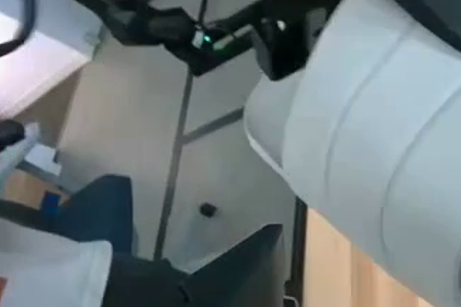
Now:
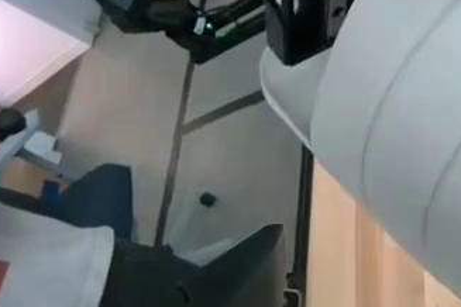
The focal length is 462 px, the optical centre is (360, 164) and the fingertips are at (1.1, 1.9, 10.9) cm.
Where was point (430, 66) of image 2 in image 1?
[380, 95]
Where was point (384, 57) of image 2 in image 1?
[342, 85]
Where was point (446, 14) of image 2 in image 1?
[393, 50]
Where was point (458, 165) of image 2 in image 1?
[400, 181]
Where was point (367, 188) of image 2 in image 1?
[332, 206]
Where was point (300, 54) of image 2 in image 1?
[284, 70]
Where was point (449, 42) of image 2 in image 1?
[395, 75]
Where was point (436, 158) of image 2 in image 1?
[384, 175]
